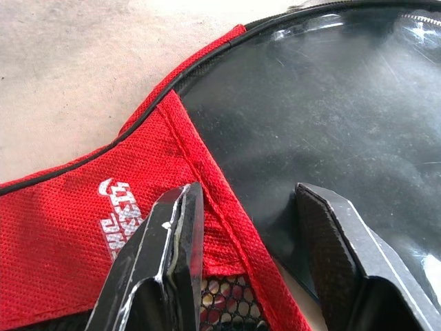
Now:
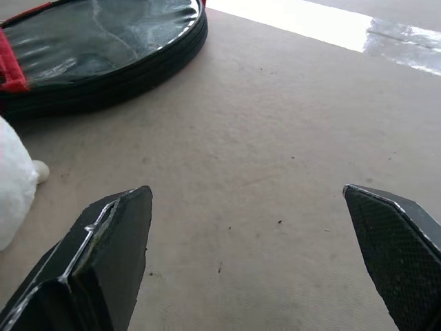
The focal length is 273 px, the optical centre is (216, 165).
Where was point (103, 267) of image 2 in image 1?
on the gripper
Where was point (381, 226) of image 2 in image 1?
on the gripper
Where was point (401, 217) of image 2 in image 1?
on the gripper
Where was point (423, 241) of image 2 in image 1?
on the gripper
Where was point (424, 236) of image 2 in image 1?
on the gripper
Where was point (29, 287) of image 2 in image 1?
on the gripper
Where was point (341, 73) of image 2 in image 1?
out of view
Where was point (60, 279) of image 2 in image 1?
on the gripper
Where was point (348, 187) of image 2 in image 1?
on the gripper
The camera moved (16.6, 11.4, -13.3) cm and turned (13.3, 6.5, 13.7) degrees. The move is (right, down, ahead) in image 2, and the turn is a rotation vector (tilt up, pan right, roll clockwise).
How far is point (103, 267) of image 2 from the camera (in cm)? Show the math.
Match in image 1: it moves with the camera, so can't triangulate
Depth ~ 6.1 cm
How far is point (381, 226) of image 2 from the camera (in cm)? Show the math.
Match in image 1: it moves with the camera, so can't triangulate
Depth ~ 7.7 cm
